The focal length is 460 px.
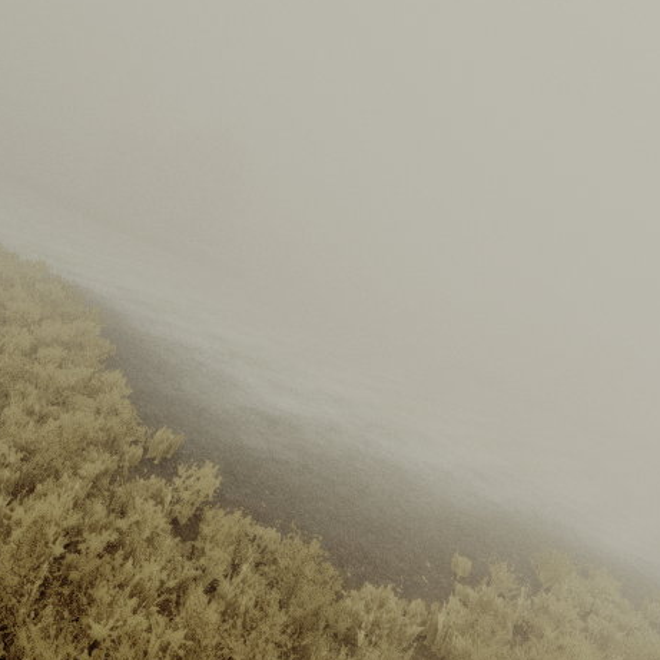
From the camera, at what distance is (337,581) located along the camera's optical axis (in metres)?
5.74

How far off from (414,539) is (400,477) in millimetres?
2806

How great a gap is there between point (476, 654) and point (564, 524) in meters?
9.74

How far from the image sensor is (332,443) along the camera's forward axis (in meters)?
11.4

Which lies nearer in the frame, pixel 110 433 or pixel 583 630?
pixel 110 433

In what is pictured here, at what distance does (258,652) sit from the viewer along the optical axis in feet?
13.9

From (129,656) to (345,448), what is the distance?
8129 mm

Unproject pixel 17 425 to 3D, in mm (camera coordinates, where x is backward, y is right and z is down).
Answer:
(-5758, -3794, 1144)

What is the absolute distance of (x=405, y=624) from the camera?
586 centimetres

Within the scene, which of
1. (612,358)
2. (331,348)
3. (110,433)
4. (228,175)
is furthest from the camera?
(612,358)

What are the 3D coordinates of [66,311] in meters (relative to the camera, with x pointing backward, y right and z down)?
(-10.76, -6.13, -0.47)

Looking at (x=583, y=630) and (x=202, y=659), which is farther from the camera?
(x=583, y=630)

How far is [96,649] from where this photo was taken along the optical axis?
11.3 ft

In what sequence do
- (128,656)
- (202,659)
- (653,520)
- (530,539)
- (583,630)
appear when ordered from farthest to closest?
1. (653,520)
2. (530,539)
3. (583,630)
4. (202,659)
5. (128,656)

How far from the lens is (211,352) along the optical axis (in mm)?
14948

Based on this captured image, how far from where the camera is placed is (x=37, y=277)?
42.1ft

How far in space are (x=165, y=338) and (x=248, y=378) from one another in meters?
2.88

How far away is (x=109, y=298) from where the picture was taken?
1620 centimetres

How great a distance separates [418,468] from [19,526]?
9813 millimetres

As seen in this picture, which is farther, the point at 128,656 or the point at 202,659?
the point at 202,659

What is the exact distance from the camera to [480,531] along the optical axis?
9893 mm
